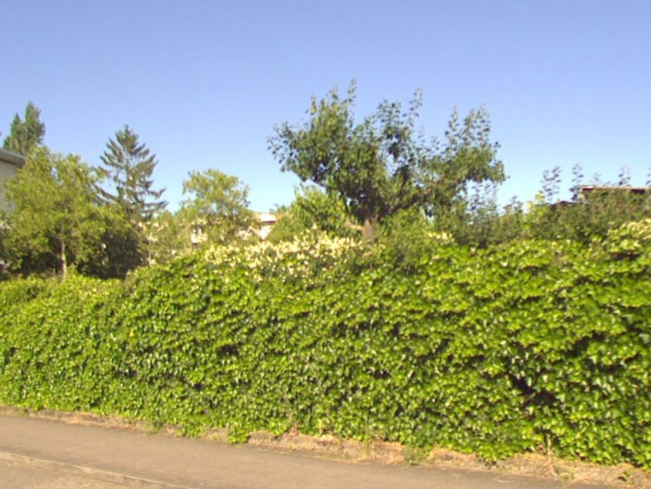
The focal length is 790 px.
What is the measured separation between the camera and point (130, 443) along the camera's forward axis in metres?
8.75

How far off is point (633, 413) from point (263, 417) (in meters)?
4.08

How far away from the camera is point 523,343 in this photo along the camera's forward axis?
671cm

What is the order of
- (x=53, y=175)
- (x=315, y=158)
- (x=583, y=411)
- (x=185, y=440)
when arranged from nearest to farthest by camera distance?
(x=583, y=411) < (x=185, y=440) < (x=315, y=158) < (x=53, y=175)

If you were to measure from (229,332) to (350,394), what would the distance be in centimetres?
163

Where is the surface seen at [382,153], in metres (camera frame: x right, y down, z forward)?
(0.64, -0.98, 9.22)

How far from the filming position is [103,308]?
416 inches

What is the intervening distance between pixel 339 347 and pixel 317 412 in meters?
0.90

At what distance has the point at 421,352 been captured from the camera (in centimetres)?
723

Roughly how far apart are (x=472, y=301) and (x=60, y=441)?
5.12 metres

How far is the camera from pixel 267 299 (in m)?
8.44

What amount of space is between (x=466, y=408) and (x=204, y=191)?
57.8 m

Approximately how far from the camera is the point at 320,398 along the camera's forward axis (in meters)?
8.23

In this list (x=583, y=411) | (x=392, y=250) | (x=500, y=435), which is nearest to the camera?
(x=583, y=411)

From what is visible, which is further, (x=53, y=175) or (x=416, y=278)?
(x=53, y=175)

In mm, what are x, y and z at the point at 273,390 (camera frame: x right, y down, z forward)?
(-579, 1565, 8664)

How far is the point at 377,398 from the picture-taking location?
776 centimetres

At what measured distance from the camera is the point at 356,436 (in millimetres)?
7912

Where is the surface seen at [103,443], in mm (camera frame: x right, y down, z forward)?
(-2516, 2172, 8689)

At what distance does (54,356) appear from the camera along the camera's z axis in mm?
11799

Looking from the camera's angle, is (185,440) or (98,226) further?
(98,226)

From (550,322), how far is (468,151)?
4126 mm

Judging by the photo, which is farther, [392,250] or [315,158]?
[315,158]
